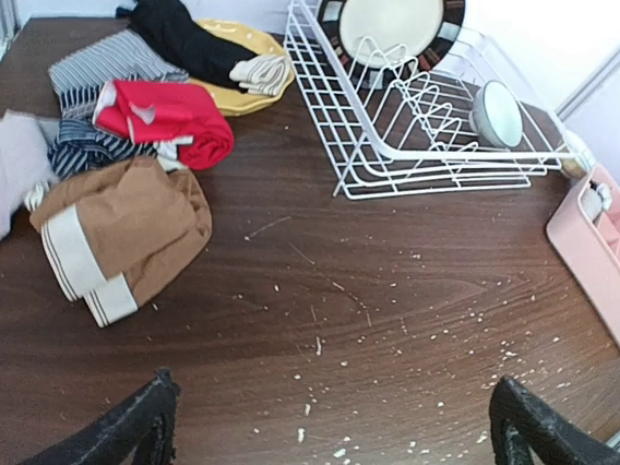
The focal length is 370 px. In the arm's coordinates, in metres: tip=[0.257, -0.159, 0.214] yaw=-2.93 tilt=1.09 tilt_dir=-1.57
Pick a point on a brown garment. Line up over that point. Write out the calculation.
Brown garment: pixel (121, 227)
Where the gripper would land: (238, 421)
Error right in the picture ≈ -0.113 m
Error up in the picture ≈ 0.123 m
Picture right, in the arm's axes = (cos(yaw), sin(yaw)) = (cos(-2.93), sin(-2.93)) = (-0.978, -0.210)
Picture up, in the arm's axes = (-sin(yaw), cos(yaw)) = (0.210, -0.978)
Move = error right × picture right + error up × picture up = -0.113 × (-0.978, -0.210) + 0.123 × (0.210, -0.978) = (0.136, -0.097) m
New position = tip + move = (0.257, -0.159) + (0.136, -0.097) = (0.393, -0.256) m
Length of the move = √(0.136² + (-0.097)²) = 0.167 m
Already lined up (within 0.02 m)? 0.167 ≥ 0.02, so no
